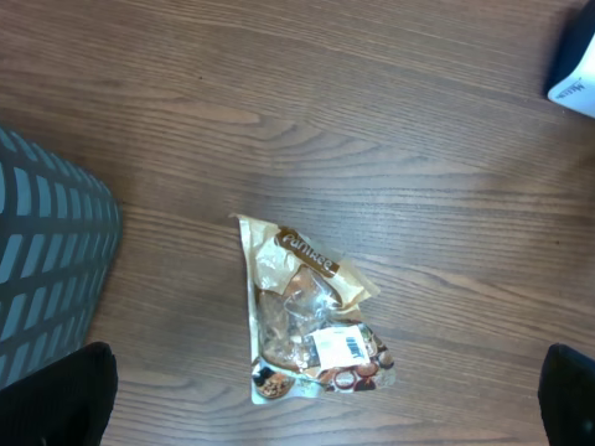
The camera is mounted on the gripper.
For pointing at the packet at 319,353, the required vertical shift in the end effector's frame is down.
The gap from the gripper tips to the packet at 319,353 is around 342 mm.
